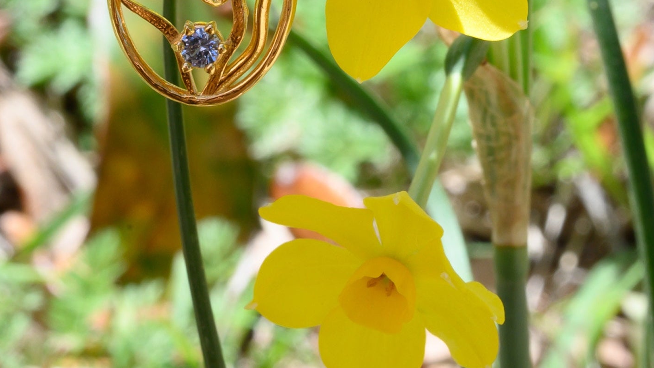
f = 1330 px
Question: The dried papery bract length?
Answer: 0.7 in

